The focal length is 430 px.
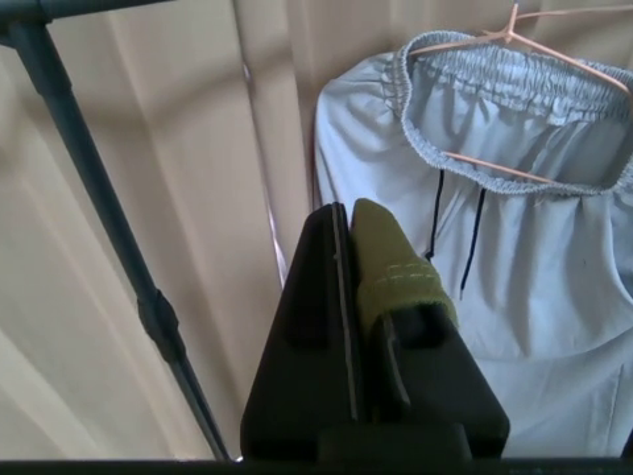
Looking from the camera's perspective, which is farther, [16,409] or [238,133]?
[16,409]

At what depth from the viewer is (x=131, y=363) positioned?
0.692 m

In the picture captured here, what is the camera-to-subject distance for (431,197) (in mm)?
481

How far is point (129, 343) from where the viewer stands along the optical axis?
657mm

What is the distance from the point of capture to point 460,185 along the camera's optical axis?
44.1 centimetres

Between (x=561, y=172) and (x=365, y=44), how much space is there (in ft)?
0.811

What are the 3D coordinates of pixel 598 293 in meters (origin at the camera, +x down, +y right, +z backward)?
(0.053, 0.268, -0.401)

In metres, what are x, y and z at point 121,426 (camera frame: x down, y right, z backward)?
(0.355, -0.365, -0.791)

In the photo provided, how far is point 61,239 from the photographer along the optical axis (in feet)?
1.675

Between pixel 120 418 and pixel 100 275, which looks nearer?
pixel 100 275

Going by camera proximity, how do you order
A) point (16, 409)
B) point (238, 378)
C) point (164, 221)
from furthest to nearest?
point (238, 378), point (16, 409), point (164, 221)

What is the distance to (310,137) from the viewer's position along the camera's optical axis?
499 millimetres

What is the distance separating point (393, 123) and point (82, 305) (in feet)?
1.556

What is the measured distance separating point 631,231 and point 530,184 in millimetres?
94

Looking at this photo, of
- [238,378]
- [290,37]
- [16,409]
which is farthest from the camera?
[238,378]

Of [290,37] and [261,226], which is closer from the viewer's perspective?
[290,37]

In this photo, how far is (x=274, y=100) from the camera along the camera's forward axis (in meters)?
0.448

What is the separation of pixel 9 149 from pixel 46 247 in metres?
0.133

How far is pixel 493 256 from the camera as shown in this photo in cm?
46.7

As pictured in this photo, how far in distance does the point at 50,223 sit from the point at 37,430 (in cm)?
45.8

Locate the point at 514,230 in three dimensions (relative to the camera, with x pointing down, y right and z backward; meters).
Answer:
(-0.008, 0.204, -0.436)

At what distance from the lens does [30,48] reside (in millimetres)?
221

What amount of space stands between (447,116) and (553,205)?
132 mm
